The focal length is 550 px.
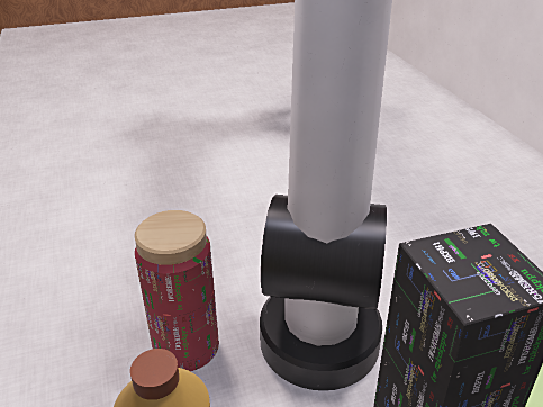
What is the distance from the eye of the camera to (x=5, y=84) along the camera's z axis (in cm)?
107.7

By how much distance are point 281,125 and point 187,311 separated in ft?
1.706

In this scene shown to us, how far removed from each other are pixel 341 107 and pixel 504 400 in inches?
8.65

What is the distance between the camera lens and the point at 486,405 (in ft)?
1.133

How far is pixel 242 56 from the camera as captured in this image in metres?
1.200

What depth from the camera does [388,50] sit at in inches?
48.49

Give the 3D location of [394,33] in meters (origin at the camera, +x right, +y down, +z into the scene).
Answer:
(0.272, -0.377, 1.195)

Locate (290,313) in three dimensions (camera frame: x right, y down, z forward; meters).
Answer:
(0.017, 0.099, 0.497)

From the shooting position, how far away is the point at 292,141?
420 millimetres

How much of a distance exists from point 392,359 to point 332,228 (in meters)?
0.106

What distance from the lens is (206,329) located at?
494 mm

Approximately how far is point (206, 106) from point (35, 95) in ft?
1.092

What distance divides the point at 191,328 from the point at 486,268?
0.261 m

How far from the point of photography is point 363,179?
1.371 ft

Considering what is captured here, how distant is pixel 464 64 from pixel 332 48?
705 millimetres

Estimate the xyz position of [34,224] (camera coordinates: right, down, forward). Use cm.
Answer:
(-30.4, 2.6, 70.6)

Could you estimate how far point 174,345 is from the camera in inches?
19.25

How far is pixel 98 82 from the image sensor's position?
1084 millimetres
